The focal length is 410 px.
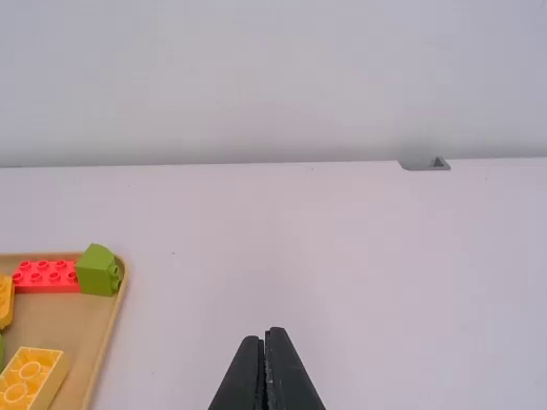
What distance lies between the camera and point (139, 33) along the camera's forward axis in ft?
1.61

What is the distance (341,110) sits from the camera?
563 millimetres

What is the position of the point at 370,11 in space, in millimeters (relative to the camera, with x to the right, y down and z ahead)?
(117, -234, 497)

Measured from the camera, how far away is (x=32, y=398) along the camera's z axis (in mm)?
249

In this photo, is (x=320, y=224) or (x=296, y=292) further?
(x=320, y=224)

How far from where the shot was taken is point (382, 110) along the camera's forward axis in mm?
568

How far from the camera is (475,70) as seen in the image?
1.797ft

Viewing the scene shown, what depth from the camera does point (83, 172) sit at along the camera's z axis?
532 mm

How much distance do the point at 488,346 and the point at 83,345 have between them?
0.32 metres

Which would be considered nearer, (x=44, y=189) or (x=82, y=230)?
(x=82, y=230)

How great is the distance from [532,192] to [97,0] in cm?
57.4

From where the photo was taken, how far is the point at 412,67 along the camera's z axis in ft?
1.77

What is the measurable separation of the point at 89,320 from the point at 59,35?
35.4cm

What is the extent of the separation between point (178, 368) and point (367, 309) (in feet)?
0.53

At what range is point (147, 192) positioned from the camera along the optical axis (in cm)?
49.6

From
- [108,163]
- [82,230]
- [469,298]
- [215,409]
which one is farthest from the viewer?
[108,163]

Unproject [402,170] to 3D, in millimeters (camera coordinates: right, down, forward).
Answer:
(173, -46, 558)

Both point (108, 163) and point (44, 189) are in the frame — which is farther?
point (108, 163)

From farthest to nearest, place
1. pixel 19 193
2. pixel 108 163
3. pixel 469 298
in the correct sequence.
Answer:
pixel 108 163 > pixel 19 193 > pixel 469 298

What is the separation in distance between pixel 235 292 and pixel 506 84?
1.533 ft

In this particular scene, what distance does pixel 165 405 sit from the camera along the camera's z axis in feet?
0.90

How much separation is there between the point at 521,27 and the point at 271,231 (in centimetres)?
41.0

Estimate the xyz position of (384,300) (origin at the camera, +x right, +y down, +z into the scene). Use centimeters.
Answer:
(9.7, 8.3, 36.1)
